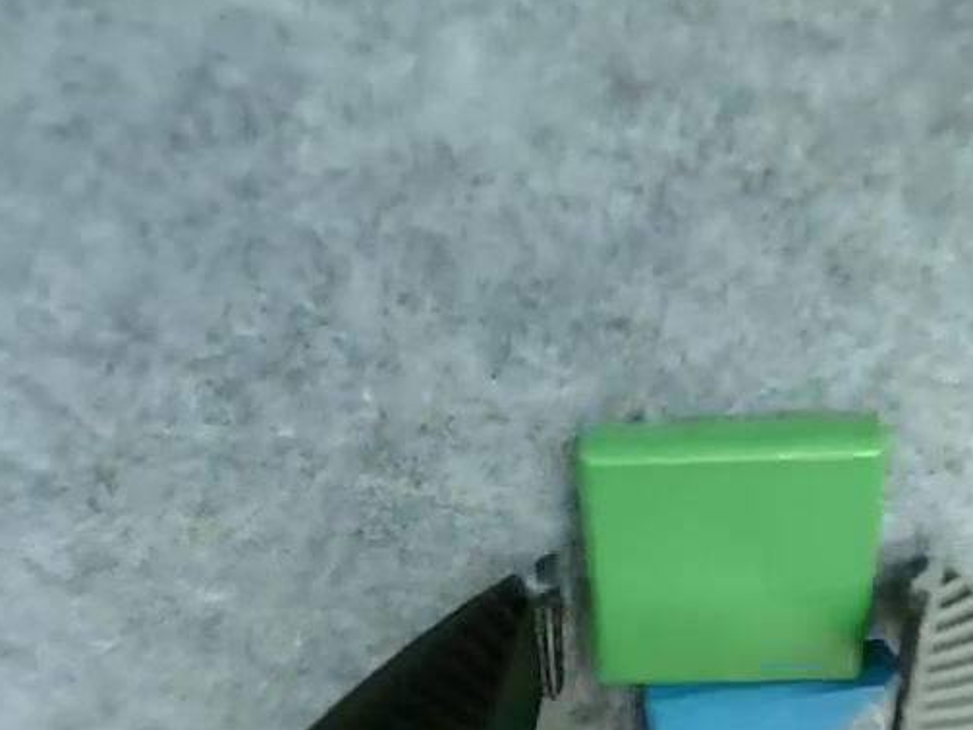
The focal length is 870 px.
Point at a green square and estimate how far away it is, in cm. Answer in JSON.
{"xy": [732, 530], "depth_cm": 10.3}
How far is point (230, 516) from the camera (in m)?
0.11
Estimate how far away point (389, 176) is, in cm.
9.3
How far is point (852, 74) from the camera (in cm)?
8.8
